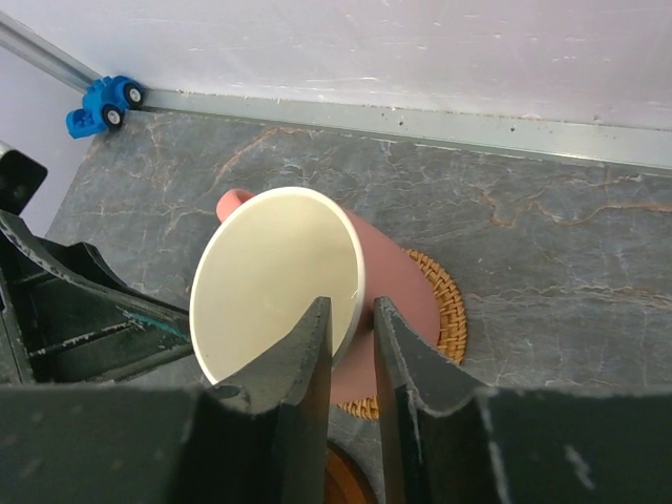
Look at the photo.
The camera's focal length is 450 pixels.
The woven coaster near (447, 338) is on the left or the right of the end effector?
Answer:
Right, I think.
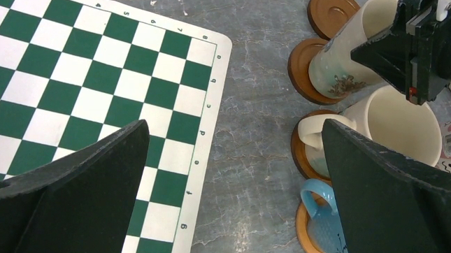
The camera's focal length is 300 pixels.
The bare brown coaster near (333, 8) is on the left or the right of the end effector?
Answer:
Right, I think.
